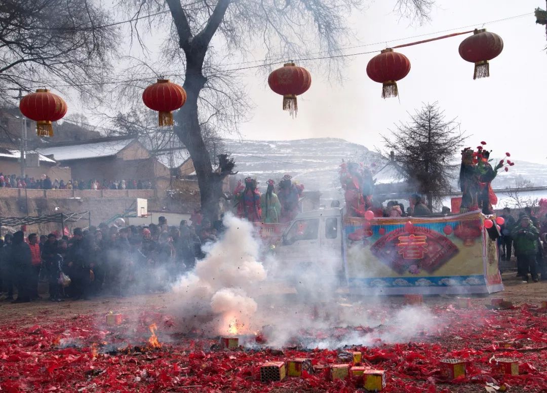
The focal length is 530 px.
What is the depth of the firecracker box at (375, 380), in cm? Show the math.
Edges: (363, 380), (385, 380)
Physical size ≈ 22.4 cm
Size in the image = 385 - 363 = 22 px
Depth = focal length · physical size / size in the image = 530 · 22.4 / 22 = 539.6 cm
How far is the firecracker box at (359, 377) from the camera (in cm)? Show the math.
Edges: (360, 365), (359, 386)
Physical size ≈ 21.5 cm
Size in the image = √((360 - 359)² + (386 - 365)²) = 21 px
Depth = focal length · physical size / size in the image = 530 · 21.5 / 21 = 542.6 cm
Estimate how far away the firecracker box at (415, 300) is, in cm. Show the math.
Edges: (404, 299), (423, 299)
Physical size ≈ 37.9 cm
Size in the image = 423 - 404 = 19 px
Depth = focal length · physical size / size in the image = 530 · 37.9 / 19 = 1057.2 cm
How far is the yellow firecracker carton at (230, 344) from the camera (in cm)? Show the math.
Edges: (220, 343), (238, 343)
Physical size ≈ 25.8 cm
Size in the image = 238 - 220 = 18 px
Depth = focal length · physical size / size in the image = 530 · 25.8 / 18 = 759.7 cm
